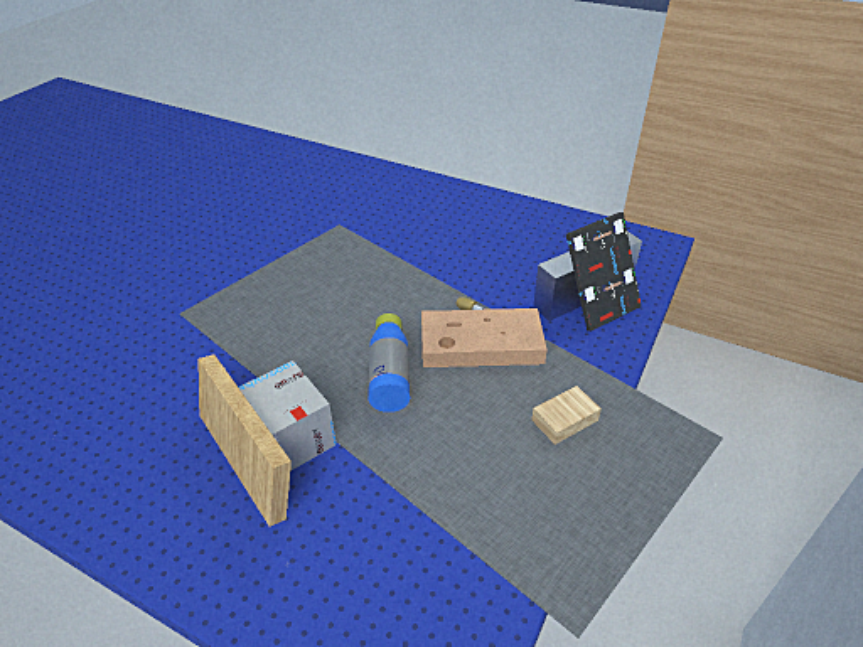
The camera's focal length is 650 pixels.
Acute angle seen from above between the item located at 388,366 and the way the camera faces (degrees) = 2 degrees
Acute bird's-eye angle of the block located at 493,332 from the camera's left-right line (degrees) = 2 degrees
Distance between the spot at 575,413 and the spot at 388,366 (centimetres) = 19.3 cm
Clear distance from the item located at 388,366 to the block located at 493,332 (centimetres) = 1.5 cm
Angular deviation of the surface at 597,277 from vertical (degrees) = 29 degrees
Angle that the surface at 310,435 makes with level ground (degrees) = 90 degrees
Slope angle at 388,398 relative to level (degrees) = 90 degrees
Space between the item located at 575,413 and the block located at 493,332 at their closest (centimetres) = 5.6 cm
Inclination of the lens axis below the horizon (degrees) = 42 degrees
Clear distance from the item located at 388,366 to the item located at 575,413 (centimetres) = 12.4 cm
